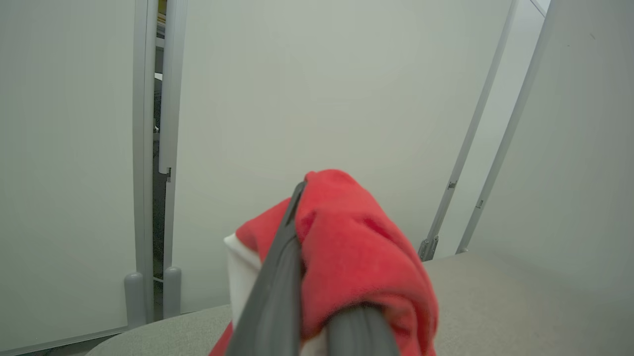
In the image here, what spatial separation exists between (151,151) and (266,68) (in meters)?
0.29

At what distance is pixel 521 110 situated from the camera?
881 millimetres

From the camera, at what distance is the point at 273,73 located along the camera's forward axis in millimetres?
531

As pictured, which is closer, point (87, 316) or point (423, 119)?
point (87, 316)

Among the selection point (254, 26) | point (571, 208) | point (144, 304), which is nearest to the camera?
point (254, 26)

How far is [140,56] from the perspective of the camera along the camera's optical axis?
0.42 metres

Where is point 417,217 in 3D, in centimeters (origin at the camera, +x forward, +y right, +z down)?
(105.4, 44.9, 18.2)

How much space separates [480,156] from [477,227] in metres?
0.31

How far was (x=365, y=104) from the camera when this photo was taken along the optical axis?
2.251 ft

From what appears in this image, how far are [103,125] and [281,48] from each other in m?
0.37

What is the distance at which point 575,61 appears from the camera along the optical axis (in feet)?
2.34

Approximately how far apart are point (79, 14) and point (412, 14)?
726 millimetres

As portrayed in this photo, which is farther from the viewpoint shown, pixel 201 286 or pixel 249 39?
pixel 201 286

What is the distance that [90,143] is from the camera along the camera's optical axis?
0.42m

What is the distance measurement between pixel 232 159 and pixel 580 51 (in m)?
1.09

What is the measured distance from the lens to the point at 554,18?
2.515 ft

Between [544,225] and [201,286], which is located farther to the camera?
[544,225]

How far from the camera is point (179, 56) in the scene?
439 mm

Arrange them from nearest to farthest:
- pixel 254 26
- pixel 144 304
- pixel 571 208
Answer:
pixel 254 26
pixel 144 304
pixel 571 208

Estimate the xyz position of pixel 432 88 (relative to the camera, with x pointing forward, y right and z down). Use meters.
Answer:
(0.801, 0.393, -0.293)

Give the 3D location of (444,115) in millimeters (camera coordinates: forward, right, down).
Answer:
(889, 477, -223)

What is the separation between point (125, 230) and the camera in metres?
0.50

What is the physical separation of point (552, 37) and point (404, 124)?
1.953 ft
